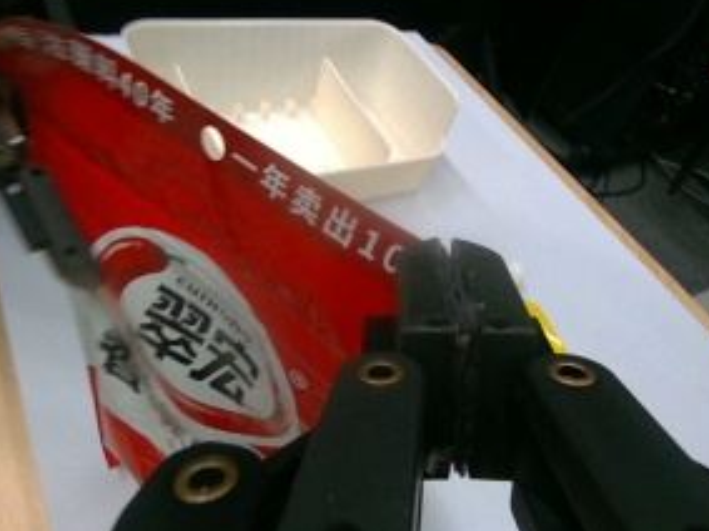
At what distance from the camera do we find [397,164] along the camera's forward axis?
0.43 meters

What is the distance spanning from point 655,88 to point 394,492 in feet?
6.17

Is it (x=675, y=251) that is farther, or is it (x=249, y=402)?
(x=675, y=251)

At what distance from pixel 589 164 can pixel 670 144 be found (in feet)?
1.22

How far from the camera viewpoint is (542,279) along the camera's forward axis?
1.488 feet

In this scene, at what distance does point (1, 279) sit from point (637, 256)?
20.44 inches

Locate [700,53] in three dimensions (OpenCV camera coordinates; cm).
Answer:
(115.1, -70.5, 172.5)

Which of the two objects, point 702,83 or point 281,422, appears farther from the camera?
point 702,83

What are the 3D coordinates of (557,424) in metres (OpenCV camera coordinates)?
(0.023, 0.018, 0.060)

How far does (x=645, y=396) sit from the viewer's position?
39.4cm

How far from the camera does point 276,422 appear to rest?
0.17m

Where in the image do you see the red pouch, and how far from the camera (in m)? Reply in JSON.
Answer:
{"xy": [204, 294], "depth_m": 0.163}

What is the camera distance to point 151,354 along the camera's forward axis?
0.567ft

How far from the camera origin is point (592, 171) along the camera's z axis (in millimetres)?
1766

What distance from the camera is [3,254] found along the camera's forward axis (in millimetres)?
362

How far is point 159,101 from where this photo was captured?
0.514 feet

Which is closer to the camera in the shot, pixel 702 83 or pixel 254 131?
pixel 254 131

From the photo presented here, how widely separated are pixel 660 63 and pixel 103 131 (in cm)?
158.5
